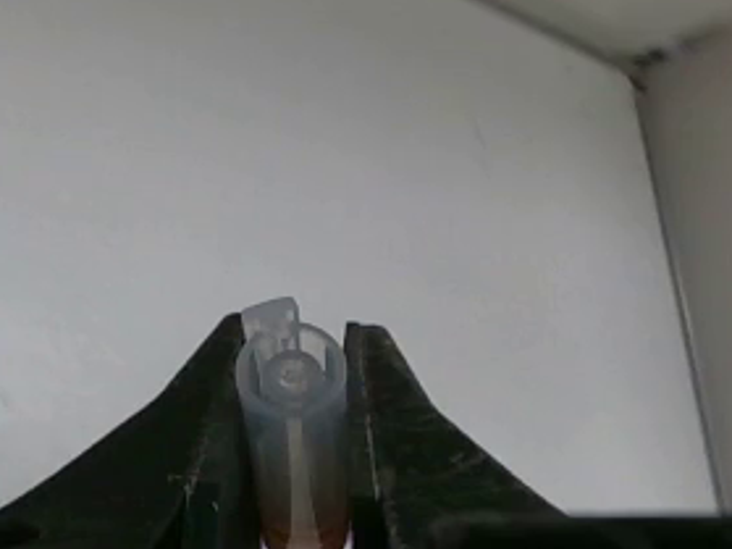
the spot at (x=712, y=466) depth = 90 centimetres
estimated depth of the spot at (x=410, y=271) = 67 centimetres
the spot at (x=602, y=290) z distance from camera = 84 centimetres
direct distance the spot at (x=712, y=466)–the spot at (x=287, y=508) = 85 centimetres
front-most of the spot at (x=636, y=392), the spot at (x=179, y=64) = the spot at (x=179, y=64)
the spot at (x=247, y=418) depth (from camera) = 11 centimetres
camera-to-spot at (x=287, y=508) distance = 12 centimetres
